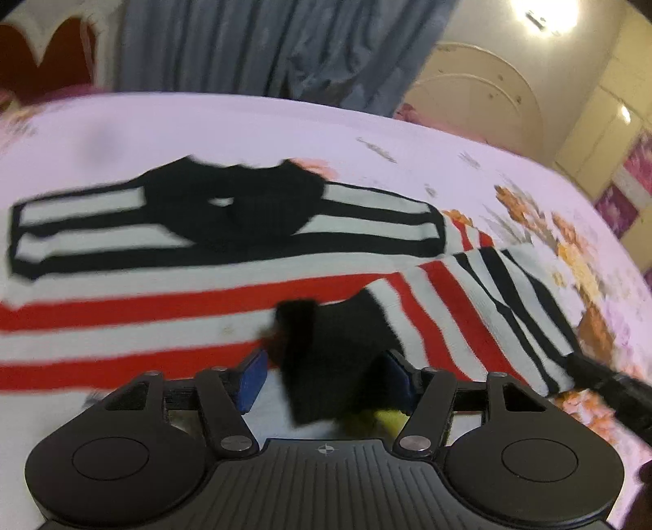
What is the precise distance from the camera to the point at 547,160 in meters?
2.080

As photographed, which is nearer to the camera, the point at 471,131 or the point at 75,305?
the point at 75,305

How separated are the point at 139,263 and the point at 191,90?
1.394 m

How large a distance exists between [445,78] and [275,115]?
1593mm

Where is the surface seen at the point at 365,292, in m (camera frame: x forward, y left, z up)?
(0.197, -0.026, -0.007)

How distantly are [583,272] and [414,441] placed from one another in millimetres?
517

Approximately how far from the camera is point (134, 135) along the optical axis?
0.830 ft

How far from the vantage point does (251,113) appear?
0.353 metres

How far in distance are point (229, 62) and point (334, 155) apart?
122.5 centimetres

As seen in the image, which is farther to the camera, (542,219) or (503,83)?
(503,83)

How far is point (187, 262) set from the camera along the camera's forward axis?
0.179 m

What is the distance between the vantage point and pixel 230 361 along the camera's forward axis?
5.94 inches

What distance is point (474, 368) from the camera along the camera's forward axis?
181mm

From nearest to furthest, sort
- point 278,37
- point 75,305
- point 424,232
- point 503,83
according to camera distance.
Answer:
point 75,305 < point 424,232 < point 278,37 < point 503,83

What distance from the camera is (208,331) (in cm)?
15.7

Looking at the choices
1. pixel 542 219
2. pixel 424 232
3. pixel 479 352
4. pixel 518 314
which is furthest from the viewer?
pixel 542 219

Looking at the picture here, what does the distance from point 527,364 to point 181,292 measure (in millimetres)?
250

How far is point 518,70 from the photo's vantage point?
1370mm

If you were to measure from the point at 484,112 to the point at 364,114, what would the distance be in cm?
173.0

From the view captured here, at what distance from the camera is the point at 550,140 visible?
74.44 inches

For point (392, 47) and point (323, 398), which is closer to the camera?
point (323, 398)

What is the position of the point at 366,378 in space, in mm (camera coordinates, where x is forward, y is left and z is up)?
(153, -21, -51)

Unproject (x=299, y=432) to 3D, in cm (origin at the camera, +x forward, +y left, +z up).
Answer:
(13.6, 1.3, -7.4)
